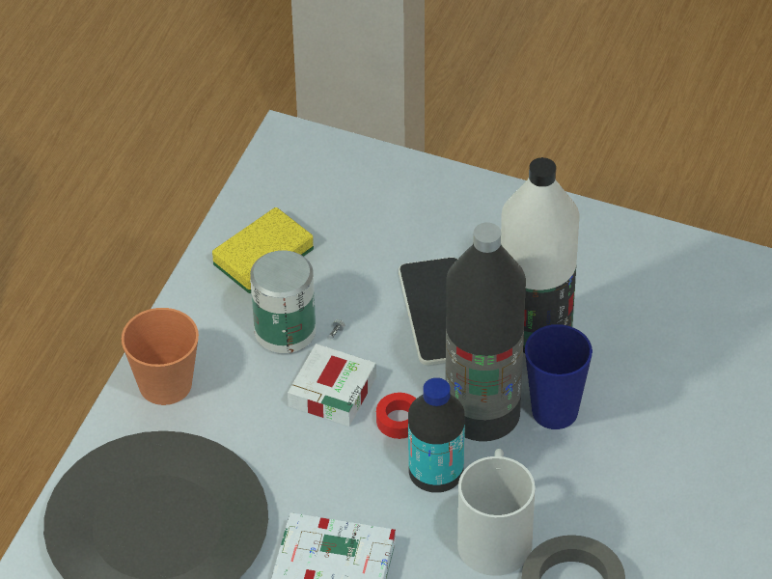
> i need the depth for the sponge located at 259,244
Approx. 10.8 feet
> How far apart are the mug located at 495,514 and the cup located at 557,373 in real space, point to point?
Approx. 0.6 feet
> From this vantage point, how far off is the surface at 317,484?
Approx. 10.1 feet
> Let me know the depth of the bottle located at 485,335.
Approx. 9.7 feet
> How far into the scene is the mug located at 495,514, counting from the camera?
Approx. 10.0 feet
> What's the distance from my viewpoint to the cup located at 557,373?
Approx. 10.3 feet
> Tell me the distance from the camera to the surface at 322,482.
Approx. 10.1 feet
> Less than 20 feet between the lens and the surface at 290,130? Write 1 for yes and 0 for no.
1
